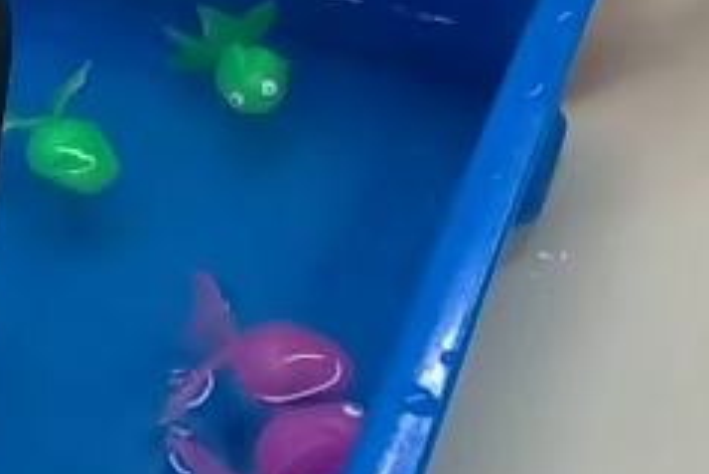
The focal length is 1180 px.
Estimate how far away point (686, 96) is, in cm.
32.1
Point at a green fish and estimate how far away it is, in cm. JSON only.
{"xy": [72, 150], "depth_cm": 27.3}
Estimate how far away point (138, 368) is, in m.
0.237
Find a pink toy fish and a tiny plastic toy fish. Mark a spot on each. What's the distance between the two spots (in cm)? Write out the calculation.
Pink toy fish: pixel (284, 365), depth ≈ 23.1 cm
Tiny plastic toy fish: pixel (251, 76), depth ≈ 29.5 cm
Difference in the image plane ≈ 5.8 cm
Depth difference = 29.5 − 23.1 = 6.4 cm
Distance = √(difference in the image plane² + depth difference²) = √(5.8² + 6.4²) = 8.6 cm
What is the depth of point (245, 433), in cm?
22.5
